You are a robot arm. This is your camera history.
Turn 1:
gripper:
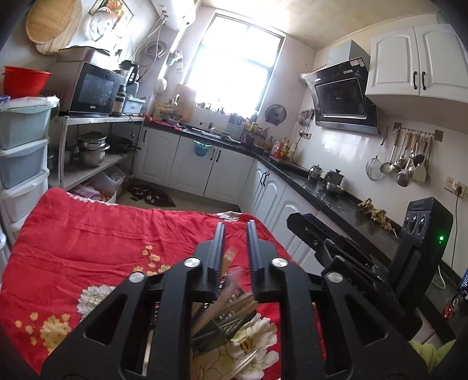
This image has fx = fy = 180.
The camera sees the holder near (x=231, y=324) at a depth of 0.6 feet.
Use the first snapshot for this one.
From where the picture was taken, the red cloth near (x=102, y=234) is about 1.2 feet away.
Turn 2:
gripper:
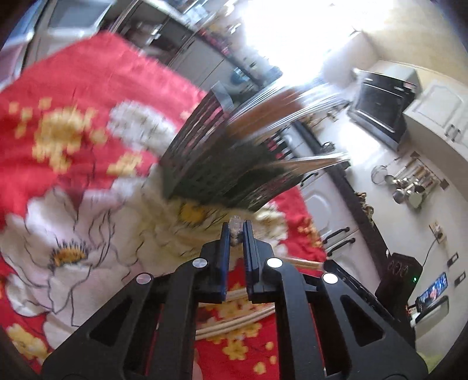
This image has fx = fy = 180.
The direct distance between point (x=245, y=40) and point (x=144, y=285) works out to 8.4 feet.
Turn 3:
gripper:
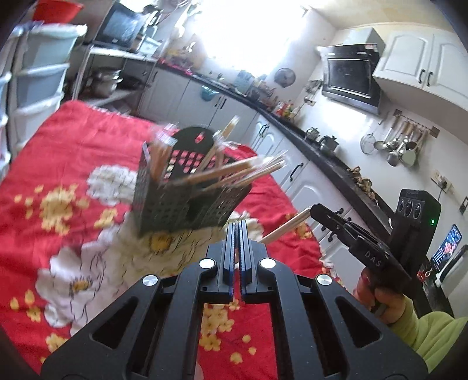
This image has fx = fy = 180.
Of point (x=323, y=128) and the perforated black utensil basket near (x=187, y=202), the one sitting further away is point (x=323, y=128).
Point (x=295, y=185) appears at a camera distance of 3.1 feet.
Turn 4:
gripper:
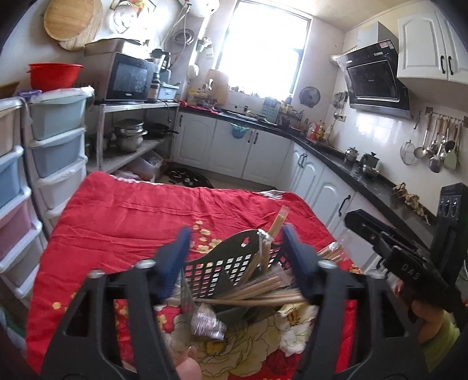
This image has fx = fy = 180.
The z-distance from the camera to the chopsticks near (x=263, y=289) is 0.5 feet.
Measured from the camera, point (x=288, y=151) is 6.2 feet away.
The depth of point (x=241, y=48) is 6.5 feet.
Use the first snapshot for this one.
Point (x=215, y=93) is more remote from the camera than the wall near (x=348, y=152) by 3.0 feet.
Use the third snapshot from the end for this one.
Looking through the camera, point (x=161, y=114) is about 0.9 feet away.
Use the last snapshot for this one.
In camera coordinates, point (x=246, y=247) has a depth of 0.8 feet.
